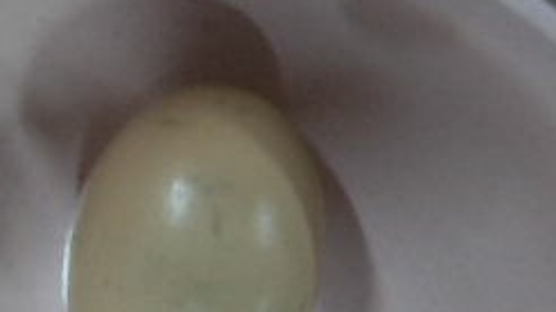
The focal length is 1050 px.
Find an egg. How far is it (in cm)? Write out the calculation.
Pixel: (195, 252)
Endpoints: (69, 253), (320, 265)
Apparent size = sqrt((320 - 69)^2 + (265 - 253)^2) = 251 px
Physical size: about 4.1 cm
Distance from the camera = focal length * physical size / apparent size = 1050 * 4.1 / 251 = 17.2 cm
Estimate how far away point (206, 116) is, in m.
0.171
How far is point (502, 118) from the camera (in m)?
0.160
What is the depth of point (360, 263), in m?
0.195
